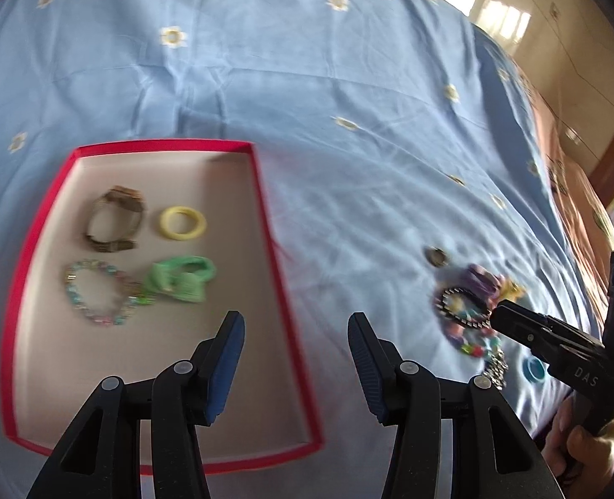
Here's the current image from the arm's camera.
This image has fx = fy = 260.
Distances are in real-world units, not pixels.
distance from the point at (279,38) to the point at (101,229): 41.6 cm
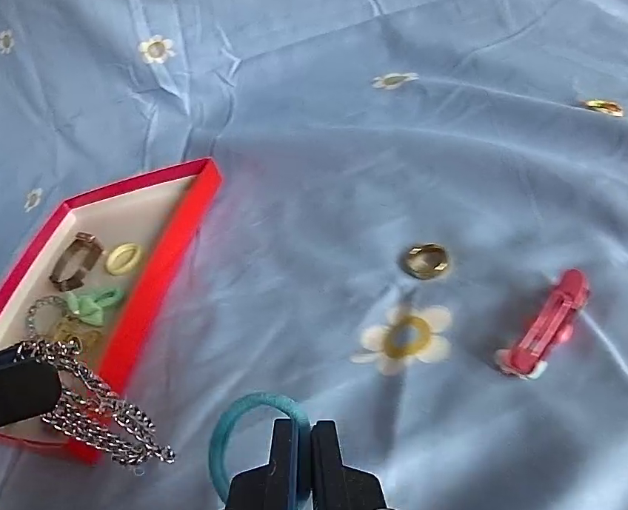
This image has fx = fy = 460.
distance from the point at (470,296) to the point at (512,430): 7.9 cm
